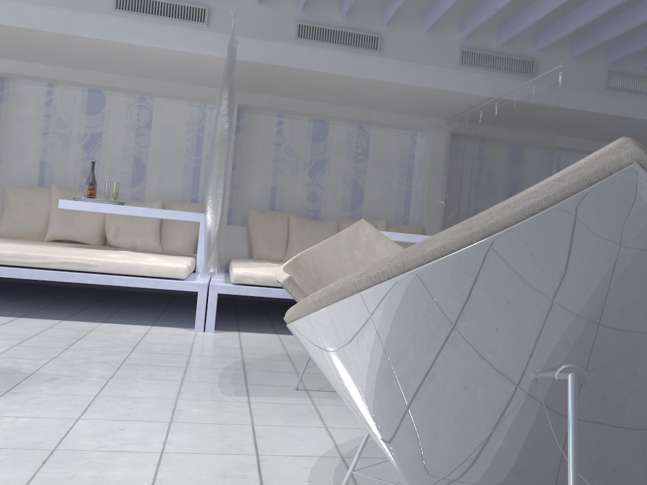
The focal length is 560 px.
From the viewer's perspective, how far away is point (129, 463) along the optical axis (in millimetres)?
1433

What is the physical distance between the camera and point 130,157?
17.9 feet

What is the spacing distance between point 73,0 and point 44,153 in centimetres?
166

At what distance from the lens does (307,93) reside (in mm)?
5276

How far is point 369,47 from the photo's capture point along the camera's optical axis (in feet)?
15.1

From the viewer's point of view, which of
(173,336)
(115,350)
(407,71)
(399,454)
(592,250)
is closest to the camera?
(592,250)

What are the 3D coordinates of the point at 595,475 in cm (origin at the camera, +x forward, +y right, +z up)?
(83, 40, -35)

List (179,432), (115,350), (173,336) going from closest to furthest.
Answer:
(179,432) → (115,350) → (173,336)

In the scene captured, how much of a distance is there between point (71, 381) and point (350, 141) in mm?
4222

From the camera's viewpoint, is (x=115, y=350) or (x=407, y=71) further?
(x=407, y=71)

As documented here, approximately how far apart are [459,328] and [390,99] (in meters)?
4.70

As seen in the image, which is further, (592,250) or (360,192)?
(360,192)

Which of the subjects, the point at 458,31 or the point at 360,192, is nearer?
the point at 458,31

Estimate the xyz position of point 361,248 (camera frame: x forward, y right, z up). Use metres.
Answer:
(2.91, 0.20, -0.03)

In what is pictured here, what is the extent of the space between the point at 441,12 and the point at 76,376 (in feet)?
11.9

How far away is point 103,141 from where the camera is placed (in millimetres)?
5409

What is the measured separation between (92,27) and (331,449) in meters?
3.86

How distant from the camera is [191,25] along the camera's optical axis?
437cm

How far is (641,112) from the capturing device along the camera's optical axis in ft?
16.6

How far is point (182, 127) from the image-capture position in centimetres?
554

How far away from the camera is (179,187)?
5541 mm

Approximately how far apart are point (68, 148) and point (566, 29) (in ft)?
14.9

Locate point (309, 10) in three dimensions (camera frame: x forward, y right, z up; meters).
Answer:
(4.53, -0.11, 1.88)
